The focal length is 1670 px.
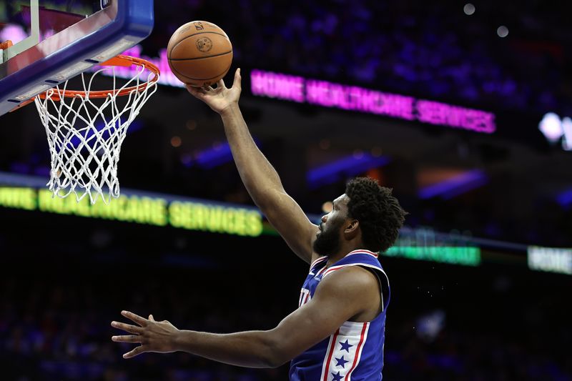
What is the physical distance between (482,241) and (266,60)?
7.09 m

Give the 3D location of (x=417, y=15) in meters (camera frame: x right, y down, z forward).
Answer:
(2.48, -3.29, 31.47)

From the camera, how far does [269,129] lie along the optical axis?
30891 mm

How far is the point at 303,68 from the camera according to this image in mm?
24641

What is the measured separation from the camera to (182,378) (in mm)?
19844

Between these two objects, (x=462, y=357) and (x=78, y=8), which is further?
(x=462, y=357)

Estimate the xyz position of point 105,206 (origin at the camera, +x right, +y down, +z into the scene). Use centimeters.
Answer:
(-238, 21, 2208)

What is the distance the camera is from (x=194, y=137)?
32906 mm

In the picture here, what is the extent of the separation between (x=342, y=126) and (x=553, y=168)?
732 cm

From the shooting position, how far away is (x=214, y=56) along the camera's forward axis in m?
7.15

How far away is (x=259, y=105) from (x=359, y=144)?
7.23 m

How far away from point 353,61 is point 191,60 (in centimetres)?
1962

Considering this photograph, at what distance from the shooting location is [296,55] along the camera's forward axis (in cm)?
2519

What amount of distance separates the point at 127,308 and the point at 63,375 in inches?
299

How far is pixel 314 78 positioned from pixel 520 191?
13.6 metres

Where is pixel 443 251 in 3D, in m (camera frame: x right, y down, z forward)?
(2.68, 1.03, 28.45)

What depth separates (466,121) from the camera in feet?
90.1

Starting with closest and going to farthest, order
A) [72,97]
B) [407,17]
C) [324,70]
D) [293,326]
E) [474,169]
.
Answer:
[293,326]
[72,97]
[324,70]
[407,17]
[474,169]

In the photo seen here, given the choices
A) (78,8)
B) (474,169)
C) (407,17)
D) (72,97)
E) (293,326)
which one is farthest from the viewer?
(474,169)

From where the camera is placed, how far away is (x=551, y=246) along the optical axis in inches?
1192

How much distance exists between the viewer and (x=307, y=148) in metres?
34.1

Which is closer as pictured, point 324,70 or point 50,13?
point 50,13

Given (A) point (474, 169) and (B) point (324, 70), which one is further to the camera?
(A) point (474, 169)
